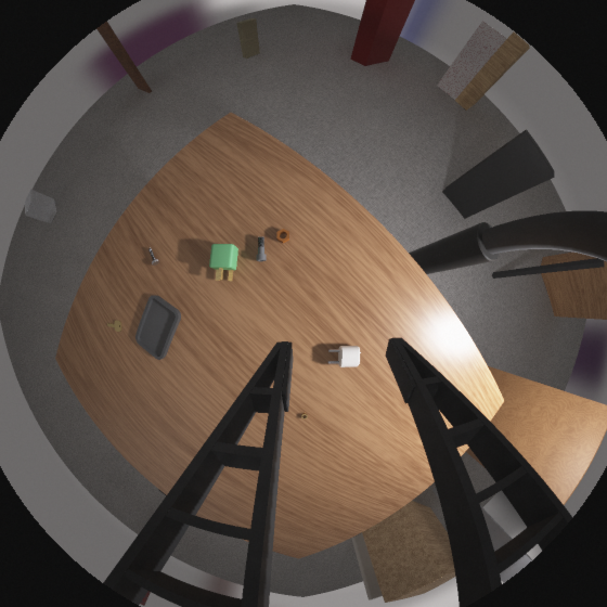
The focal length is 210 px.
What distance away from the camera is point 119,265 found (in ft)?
1.04

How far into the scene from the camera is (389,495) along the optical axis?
0.35 metres

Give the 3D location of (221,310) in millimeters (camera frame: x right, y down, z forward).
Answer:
(-132, 11, 329)

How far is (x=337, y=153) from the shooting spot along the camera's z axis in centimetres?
121.0

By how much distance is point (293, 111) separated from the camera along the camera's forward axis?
1191mm

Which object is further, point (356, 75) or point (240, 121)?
point (356, 75)

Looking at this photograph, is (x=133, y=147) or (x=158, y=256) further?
(x=133, y=147)

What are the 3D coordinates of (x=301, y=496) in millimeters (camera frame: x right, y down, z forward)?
(-4, 430, 339)

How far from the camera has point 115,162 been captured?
1.12 m

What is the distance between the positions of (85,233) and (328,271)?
2214mm

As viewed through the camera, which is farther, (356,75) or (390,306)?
(356,75)

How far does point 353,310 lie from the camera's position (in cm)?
33.9

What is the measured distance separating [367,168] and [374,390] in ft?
4.67

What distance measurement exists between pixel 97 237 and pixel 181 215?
1.74 metres

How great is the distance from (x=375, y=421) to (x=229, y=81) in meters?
2.61

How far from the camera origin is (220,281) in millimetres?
329

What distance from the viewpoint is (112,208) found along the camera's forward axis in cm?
113.4
